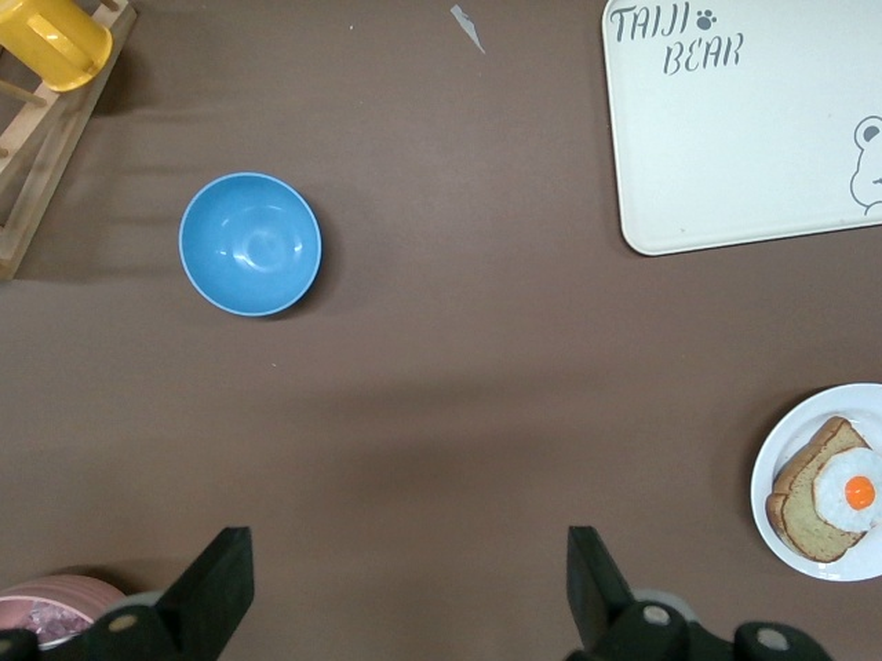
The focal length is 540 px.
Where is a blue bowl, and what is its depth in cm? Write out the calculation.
Location: (250, 244)
Opposite edges: (178, 245), (323, 245)
Apparent size = 323 − 178 = 145 px
True size ≈ 13.9 cm
Depth = focal length × true size / apparent size = 540 × 13.9 / 145 = 51.8 cm
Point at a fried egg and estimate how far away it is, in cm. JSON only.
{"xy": [848, 493], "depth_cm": 54.5}
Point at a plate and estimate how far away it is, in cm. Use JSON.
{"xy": [766, 479], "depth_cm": 57.2}
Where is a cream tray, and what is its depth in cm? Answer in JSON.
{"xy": [744, 123], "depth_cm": 54.6}
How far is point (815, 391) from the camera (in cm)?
58.1
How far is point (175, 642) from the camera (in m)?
0.109
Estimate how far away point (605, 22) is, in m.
0.534
